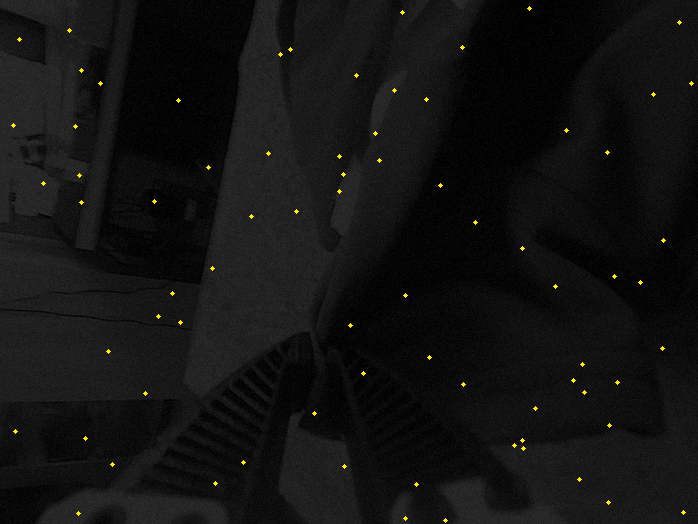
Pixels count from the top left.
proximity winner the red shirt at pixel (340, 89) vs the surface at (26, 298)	The red shirt at pixel (340, 89)
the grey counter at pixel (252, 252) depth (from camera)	356 mm
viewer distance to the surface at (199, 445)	89 mm
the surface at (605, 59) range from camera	134 mm
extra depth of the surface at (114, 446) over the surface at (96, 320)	963 mm
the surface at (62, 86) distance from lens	1127 mm
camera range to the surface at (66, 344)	1209 mm
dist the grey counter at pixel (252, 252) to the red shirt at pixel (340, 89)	161 mm
